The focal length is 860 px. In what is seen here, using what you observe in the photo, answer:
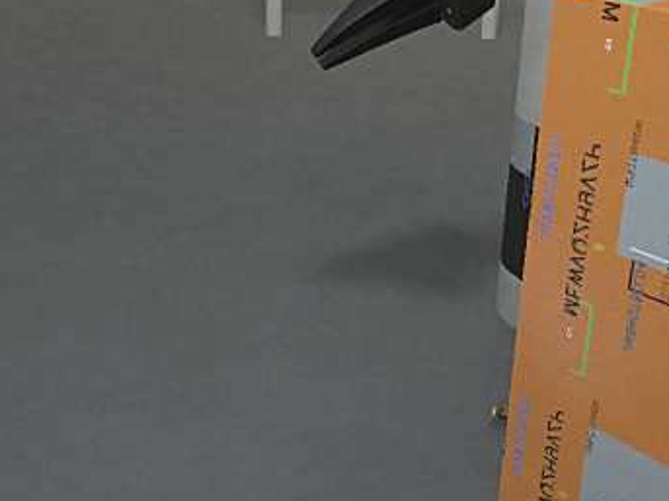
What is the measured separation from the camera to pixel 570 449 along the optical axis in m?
0.31

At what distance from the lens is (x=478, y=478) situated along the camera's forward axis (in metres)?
0.48

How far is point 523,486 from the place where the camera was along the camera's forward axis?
13.18 inches

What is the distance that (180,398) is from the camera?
21.68 inches

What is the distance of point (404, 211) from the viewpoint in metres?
0.81

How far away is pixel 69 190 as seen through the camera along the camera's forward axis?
2.753 feet

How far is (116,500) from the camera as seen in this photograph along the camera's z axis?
0.47 meters
